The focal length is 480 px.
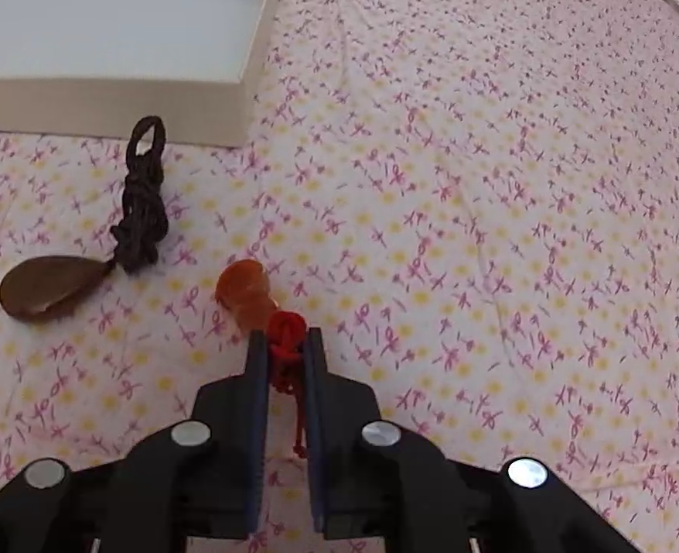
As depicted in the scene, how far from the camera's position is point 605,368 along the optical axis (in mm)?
153

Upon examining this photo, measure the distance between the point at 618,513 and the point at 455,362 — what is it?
8.3 cm

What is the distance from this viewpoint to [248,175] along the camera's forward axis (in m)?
0.17

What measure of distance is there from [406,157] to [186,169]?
0.09m

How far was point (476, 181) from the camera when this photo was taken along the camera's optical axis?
18.4cm

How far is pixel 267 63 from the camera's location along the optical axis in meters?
0.20

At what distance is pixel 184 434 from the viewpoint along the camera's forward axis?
3.11 inches

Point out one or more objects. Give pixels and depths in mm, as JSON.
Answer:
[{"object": "orange pendant", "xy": [246, 291], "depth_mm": 136}, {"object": "pink flowered tablecloth", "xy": [475, 172], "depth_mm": 187}, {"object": "white tray", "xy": [35, 107], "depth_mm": 154}]

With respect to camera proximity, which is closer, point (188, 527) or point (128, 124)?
point (188, 527)

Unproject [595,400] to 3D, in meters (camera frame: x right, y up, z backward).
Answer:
(0.090, -0.045, -0.147)

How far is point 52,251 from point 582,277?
0.650ft

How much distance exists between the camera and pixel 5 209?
0.15m

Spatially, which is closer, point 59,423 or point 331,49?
point 59,423

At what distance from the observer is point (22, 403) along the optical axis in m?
0.12

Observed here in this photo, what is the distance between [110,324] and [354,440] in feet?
0.30

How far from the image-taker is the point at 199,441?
78 millimetres

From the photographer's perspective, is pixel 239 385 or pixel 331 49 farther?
pixel 331 49

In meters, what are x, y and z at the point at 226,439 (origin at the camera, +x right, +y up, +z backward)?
(-0.020, -0.031, -0.083)
